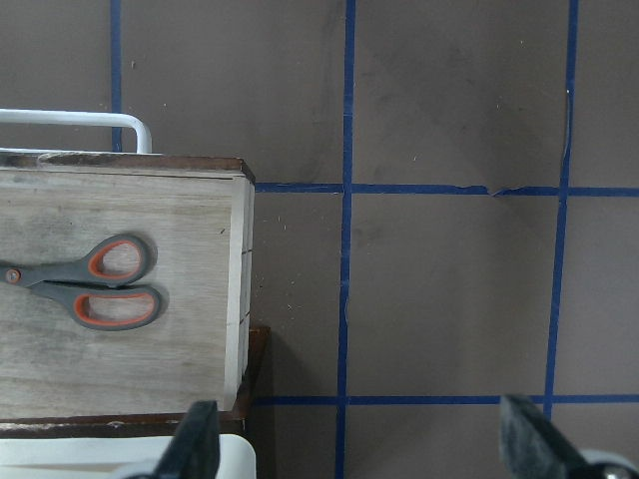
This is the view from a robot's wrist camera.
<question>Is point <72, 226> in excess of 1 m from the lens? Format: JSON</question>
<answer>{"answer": false}</answer>
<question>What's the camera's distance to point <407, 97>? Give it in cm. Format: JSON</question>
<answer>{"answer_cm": 49.7}</answer>
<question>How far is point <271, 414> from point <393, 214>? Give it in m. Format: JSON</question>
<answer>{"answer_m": 0.265}</answer>
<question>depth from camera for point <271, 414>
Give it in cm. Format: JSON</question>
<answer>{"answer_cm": 52.6}</answer>
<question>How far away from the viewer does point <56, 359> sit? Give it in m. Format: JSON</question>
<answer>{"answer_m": 0.385}</answer>
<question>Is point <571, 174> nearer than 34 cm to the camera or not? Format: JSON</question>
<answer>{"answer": false}</answer>
